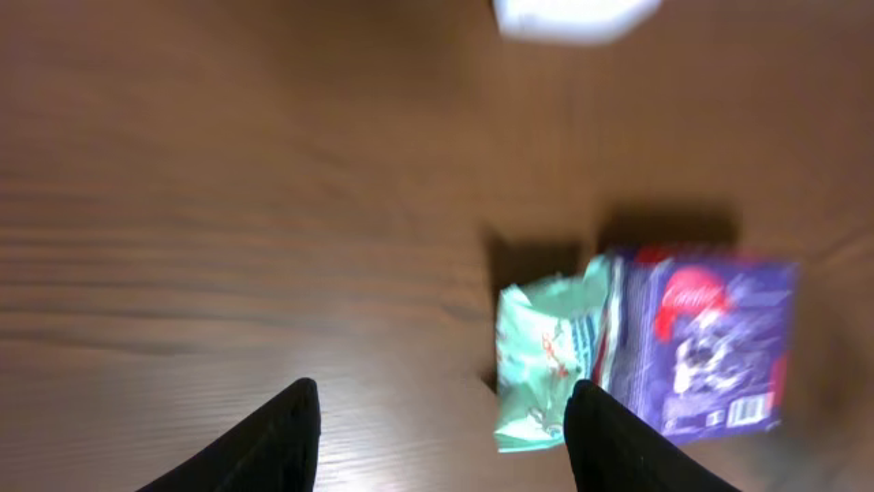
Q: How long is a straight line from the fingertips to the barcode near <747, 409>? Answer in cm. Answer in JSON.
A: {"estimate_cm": 28.7}
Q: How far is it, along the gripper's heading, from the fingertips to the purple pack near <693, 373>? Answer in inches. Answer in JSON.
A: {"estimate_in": 5.2}
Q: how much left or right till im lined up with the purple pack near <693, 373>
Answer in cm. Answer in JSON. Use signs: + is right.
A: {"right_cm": 15.2}
